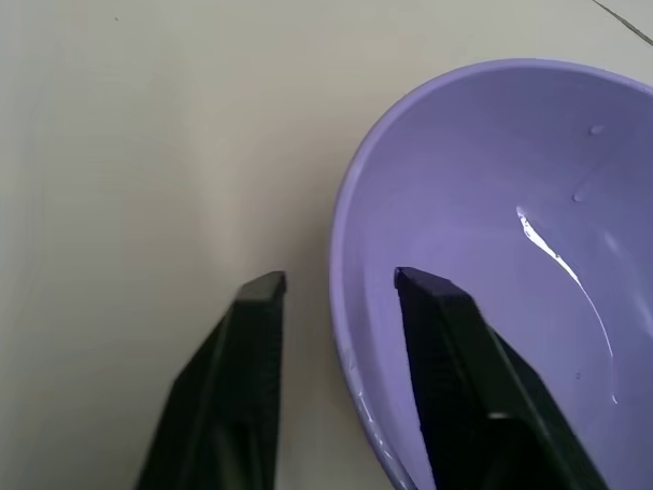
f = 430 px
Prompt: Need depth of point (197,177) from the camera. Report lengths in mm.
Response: 142 millimetres

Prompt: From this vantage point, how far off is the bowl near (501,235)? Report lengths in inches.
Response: 5.8 inches

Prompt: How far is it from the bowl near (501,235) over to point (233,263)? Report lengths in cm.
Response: 9.1 centimetres

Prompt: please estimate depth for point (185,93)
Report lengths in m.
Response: 0.154 metres

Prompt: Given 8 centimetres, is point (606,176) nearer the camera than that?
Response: no

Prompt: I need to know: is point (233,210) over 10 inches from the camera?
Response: no

